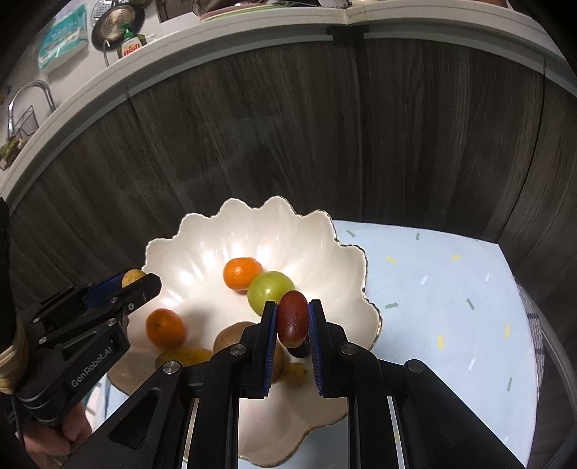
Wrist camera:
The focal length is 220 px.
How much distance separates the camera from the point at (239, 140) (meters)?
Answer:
0.379
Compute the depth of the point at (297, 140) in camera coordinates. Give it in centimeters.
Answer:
42.7
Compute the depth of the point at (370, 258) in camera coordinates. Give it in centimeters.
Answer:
26.3
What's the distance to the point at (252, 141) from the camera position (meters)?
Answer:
0.391
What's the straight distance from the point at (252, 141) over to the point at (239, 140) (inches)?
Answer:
1.0
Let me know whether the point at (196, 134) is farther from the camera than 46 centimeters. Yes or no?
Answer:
No.
